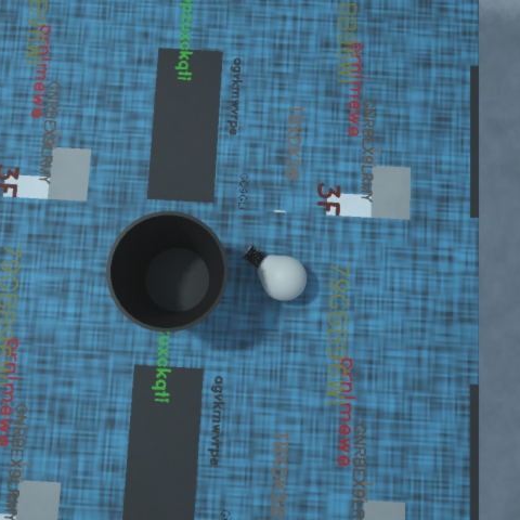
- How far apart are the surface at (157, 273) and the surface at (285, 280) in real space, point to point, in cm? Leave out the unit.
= 11.4
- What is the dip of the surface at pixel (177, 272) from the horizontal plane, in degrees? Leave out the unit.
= 0
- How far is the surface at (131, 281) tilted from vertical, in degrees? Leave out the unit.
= 9
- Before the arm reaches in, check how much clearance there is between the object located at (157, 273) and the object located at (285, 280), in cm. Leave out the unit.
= 2.4
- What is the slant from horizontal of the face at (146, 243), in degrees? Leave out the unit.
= 81
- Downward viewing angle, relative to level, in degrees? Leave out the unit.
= 82
